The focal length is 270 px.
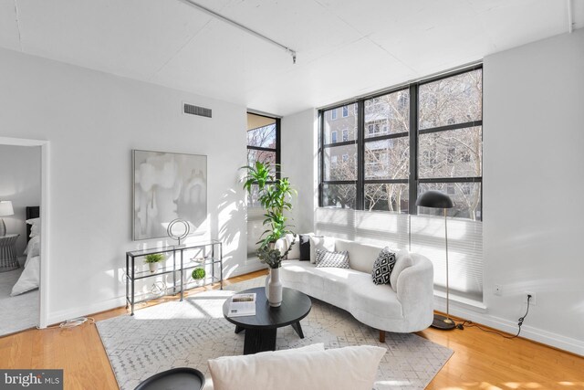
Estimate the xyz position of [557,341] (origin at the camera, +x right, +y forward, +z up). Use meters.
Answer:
(2.49, 2.52, -1.37)

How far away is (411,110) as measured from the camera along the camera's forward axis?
372 cm

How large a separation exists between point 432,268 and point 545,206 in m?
1.25

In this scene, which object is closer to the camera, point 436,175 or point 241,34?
point 241,34

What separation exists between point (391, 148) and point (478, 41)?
5.20ft

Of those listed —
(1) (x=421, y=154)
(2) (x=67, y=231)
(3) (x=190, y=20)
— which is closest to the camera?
(3) (x=190, y=20)

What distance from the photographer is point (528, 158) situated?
8.93 feet

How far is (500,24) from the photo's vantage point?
7.92 feet

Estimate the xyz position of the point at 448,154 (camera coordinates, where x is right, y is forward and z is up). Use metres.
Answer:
(1.97, 3.38, 0.51)

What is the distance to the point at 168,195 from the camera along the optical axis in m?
3.78

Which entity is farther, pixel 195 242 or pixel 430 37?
pixel 195 242

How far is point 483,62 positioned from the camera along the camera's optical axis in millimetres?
3020

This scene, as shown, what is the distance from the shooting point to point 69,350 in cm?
251

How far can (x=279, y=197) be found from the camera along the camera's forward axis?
4.71 metres

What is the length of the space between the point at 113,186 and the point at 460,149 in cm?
435

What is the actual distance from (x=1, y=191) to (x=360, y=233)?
16.4 feet

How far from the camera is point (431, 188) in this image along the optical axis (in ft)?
11.6

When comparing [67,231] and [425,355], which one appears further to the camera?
[67,231]

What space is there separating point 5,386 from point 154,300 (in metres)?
1.75

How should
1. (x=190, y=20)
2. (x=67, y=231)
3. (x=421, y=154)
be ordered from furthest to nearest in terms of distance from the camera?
1. (x=421, y=154)
2. (x=67, y=231)
3. (x=190, y=20)

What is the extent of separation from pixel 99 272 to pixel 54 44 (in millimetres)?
2535

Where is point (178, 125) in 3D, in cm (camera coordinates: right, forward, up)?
(-166, 393, 102)

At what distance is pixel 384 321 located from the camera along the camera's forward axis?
256cm
